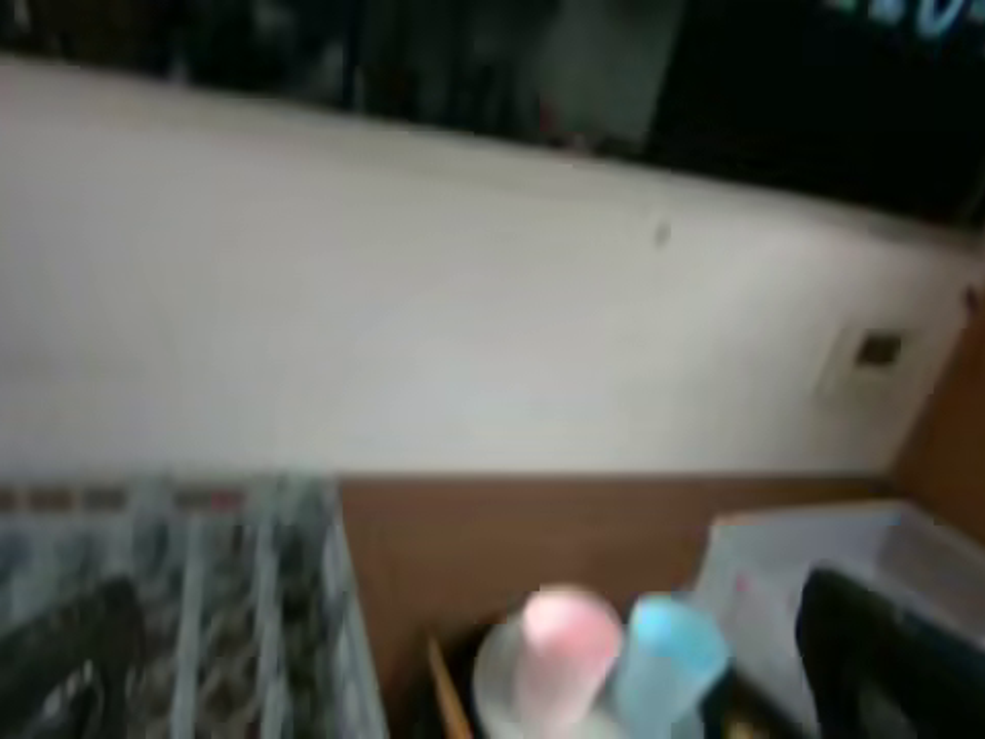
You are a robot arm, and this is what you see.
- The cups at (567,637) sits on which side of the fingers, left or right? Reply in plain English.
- Compared with the jaws, the cups at (567,637) is off to the right.
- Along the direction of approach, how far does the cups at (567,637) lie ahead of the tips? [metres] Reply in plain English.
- Moving straight along its axis, the tool tip reaches the level of the cups at (567,637) after 0.284 metres.
